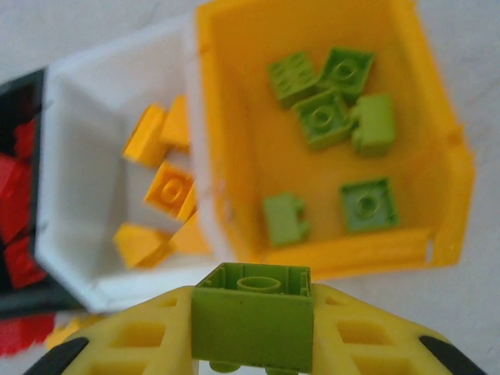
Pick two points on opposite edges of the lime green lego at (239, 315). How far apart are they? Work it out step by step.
Physical span ≈ 2.9 cm
Opposite edges: (191, 312), (312, 320)
Span in the image = √((312 − 191)² + (320 − 312)²) = 121 px
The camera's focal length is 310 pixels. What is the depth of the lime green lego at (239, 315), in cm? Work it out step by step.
Distance from the camera = focal length × physical span / span in the image = 310 × 2.9 / 121 = 7.4 cm
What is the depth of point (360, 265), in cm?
17.5
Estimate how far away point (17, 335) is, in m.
0.240
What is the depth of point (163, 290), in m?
0.199
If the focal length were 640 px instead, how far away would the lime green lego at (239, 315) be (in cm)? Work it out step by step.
Distance from the camera = focal length × physical span / span in the image = 640 × 2.9 / 121 = 15.3 cm
